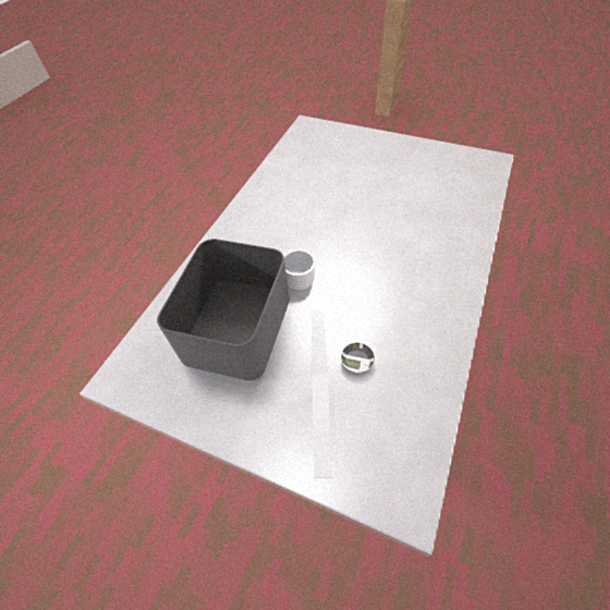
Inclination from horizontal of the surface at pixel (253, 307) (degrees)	0
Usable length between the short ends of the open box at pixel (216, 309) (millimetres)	188
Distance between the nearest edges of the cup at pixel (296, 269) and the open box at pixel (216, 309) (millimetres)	11
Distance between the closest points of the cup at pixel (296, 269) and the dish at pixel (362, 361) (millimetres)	149
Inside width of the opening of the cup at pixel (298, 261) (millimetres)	57
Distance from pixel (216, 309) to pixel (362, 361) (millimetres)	282
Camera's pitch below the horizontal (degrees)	54
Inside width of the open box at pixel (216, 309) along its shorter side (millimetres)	149
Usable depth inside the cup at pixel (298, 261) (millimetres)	39
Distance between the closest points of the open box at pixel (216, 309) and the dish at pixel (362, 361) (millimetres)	117
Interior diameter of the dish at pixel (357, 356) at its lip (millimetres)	53
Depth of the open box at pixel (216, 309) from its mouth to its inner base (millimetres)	111
